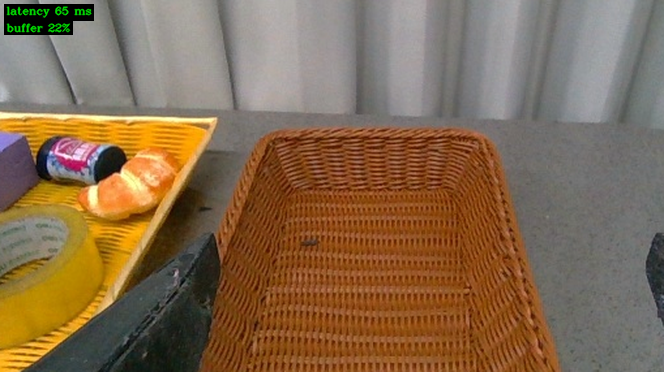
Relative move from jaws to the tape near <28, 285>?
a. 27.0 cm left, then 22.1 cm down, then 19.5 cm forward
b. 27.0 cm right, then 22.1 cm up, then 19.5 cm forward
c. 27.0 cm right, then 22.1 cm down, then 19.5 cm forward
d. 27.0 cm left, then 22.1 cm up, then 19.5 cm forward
a.

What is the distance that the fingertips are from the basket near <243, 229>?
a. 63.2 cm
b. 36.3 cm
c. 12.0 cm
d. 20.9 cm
b.

